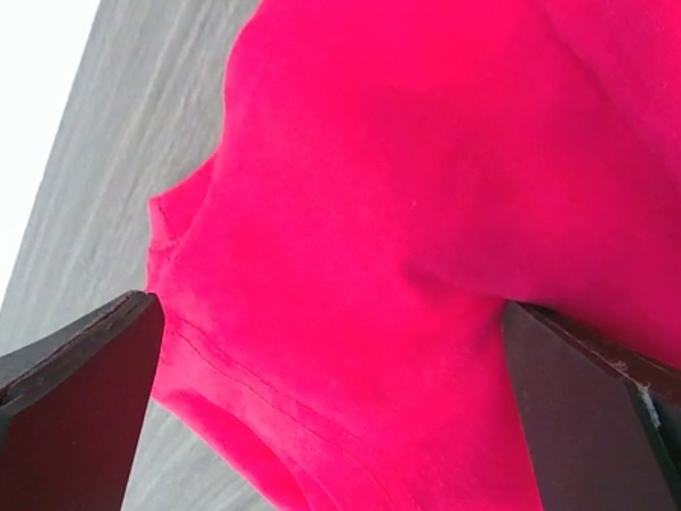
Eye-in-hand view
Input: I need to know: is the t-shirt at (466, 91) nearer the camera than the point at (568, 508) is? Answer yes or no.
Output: no
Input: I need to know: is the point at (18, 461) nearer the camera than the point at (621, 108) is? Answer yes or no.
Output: yes
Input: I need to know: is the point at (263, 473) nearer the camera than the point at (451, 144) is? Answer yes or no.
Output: no
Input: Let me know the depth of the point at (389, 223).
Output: 143 mm
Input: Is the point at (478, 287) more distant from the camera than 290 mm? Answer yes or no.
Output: no
